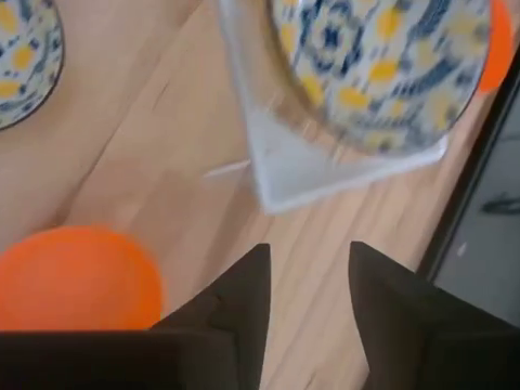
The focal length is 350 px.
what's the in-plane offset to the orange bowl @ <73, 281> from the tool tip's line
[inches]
Left 6.8 inches and down 4.0 inches.
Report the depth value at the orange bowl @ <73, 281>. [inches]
About 10.8 inches.
